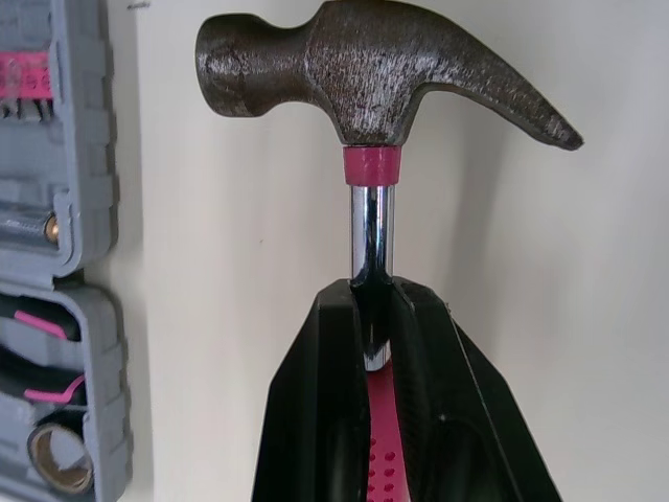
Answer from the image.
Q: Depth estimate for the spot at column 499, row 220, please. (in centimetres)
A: The spot at column 499, row 220 sits about 14.0 cm away.
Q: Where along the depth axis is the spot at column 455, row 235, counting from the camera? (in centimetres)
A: Roughly 14.6 cm.
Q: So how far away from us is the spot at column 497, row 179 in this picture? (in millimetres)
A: About 137 mm from the camera.
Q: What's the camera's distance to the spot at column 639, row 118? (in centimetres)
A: It's about 12.2 cm away.
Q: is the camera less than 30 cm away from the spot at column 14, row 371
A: yes
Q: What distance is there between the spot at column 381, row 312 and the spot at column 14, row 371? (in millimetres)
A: It's about 207 mm.
